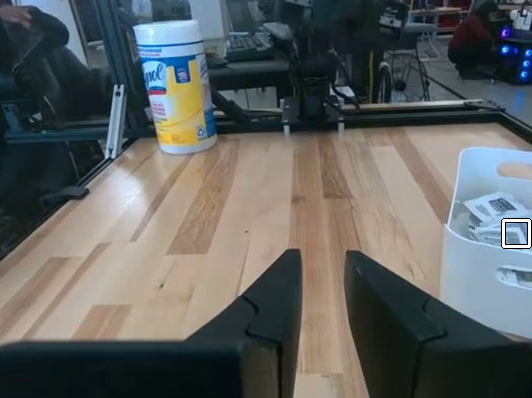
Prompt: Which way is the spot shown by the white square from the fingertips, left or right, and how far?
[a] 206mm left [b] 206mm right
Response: b

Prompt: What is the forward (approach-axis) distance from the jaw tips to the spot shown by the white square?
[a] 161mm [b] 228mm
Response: b

